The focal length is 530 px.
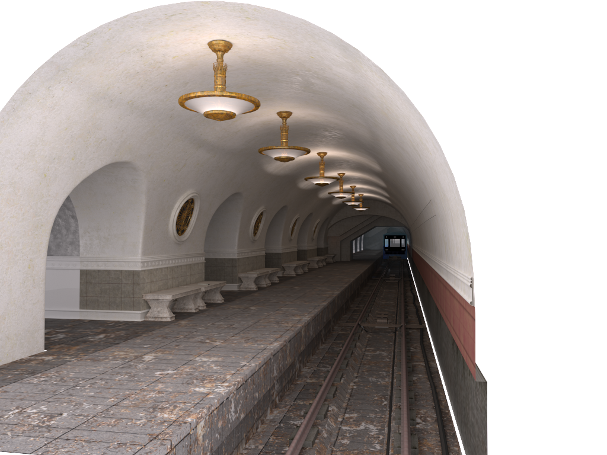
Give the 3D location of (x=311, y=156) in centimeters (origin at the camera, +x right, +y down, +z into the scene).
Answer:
(23, -208, 1529)

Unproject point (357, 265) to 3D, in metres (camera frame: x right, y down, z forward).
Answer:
(3.17, 2.20, 30.76)

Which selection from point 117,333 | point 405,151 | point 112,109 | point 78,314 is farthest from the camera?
point 78,314

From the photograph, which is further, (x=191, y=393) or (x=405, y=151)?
(x=405, y=151)

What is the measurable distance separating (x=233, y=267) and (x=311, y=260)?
1207 centimetres

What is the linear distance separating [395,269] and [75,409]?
4221 cm

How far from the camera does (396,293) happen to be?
84.9 ft

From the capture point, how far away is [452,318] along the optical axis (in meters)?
6.95

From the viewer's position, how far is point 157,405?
5.01 m

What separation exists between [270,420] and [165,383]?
2305 millimetres

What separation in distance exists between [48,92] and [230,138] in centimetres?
505

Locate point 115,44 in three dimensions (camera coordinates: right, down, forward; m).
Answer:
(-2.15, -2.09, 5.99)

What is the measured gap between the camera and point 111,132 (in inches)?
303

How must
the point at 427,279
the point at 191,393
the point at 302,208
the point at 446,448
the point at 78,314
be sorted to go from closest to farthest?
the point at 191,393 → the point at 446,448 → the point at 78,314 → the point at 427,279 → the point at 302,208

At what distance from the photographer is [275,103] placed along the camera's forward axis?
946 cm

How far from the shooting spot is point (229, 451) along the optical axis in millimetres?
5994

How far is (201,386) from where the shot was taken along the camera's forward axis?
18.5ft

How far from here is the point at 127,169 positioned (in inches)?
359

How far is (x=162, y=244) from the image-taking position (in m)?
11.0

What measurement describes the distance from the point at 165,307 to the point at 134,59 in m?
5.19

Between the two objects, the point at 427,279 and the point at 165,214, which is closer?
the point at 165,214

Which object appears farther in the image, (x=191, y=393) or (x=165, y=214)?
(x=165, y=214)

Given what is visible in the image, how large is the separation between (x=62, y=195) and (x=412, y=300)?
55.4 ft
